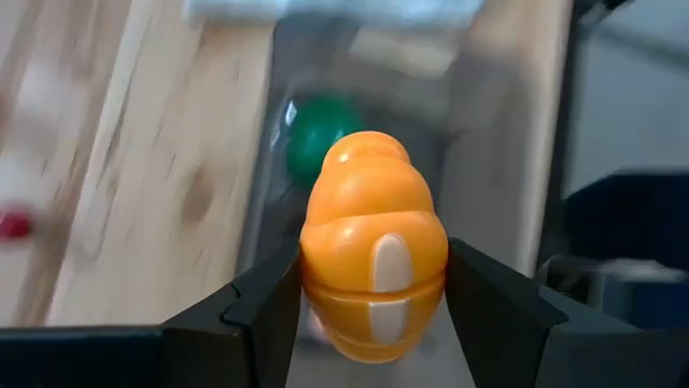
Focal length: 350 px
need to line up on the orange ribbed toy vegetable, how much each way That's 3mm to the left and 16mm up.
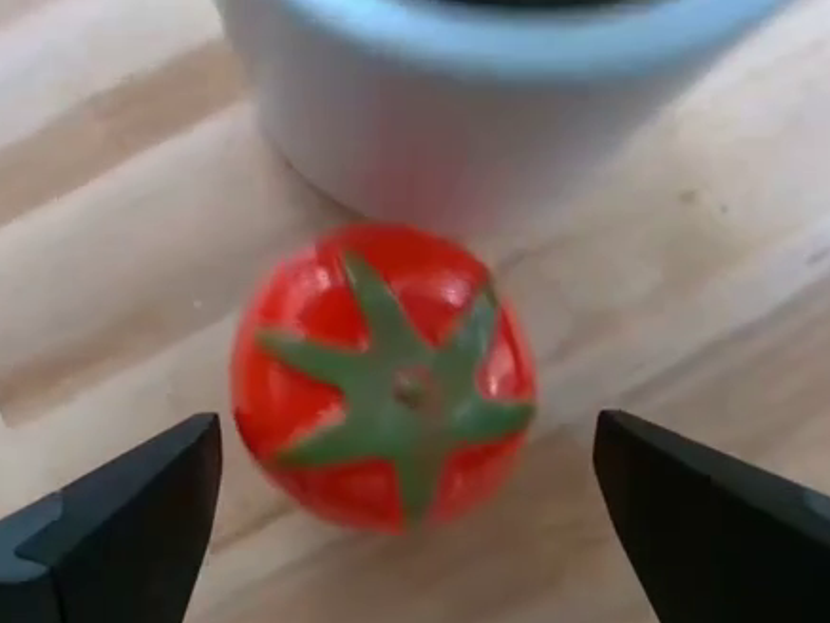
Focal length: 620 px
need to line up on the toy tomato, how much each way That's 6mm to the left and 17mm up.
